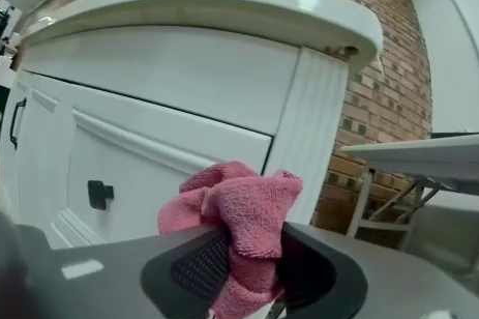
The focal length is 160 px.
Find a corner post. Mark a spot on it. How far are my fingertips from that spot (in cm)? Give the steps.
Where the fingertips would meet: at (245, 219), depth ≈ 10.7 cm
Corner post: at (302, 142), depth ≈ 12.5 cm
Forward = object depth − fingertip depth = 12.5 − 10.7 = 1.8 cm
Right of the fingertips ≈ 4.6 cm
Down from the fingertips ≈ -5.6 cm
Total distance = √(forward² + right² + down²) = √(1.8² + 4.6² + (-5.6)²) = 7.5 cm
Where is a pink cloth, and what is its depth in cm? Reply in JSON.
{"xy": [239, 224], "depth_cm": 8.3}
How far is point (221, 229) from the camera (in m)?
0.09
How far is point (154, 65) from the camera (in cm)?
13.7
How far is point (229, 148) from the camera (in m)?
0.12
